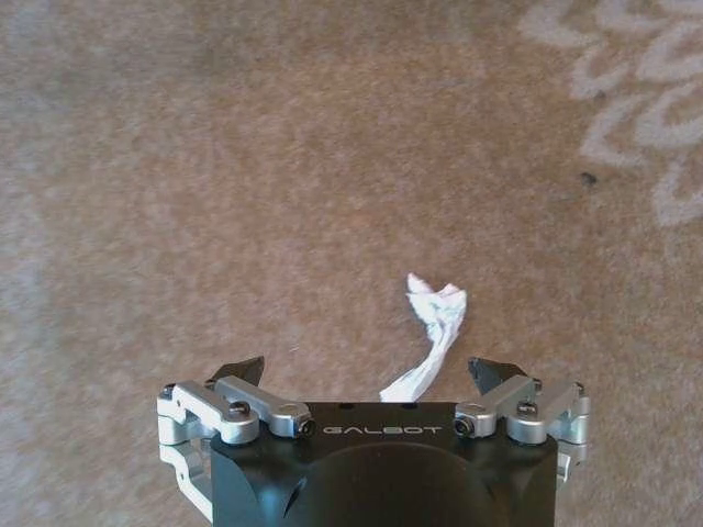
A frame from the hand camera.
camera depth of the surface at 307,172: 0.30 m
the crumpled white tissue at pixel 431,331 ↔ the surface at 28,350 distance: 0.29 m
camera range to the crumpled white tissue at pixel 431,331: 0.27 m
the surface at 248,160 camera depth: 0.31 m
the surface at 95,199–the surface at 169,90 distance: 0.10 m
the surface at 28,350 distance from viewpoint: 0.31 m
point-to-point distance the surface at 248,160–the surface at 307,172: 0.04 m
